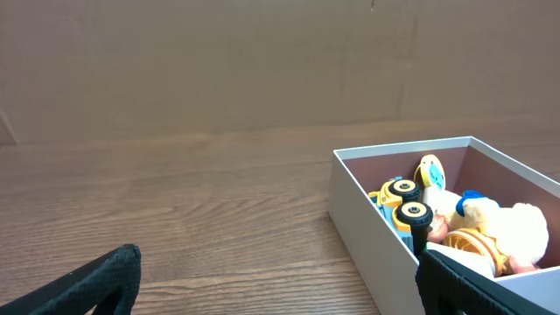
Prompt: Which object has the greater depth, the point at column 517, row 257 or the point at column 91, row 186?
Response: point at column 91, row 186

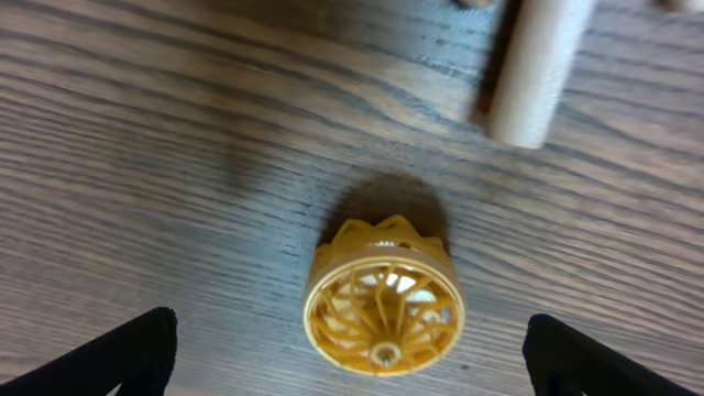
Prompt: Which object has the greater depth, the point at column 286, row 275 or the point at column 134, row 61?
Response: point at column 286, row 275

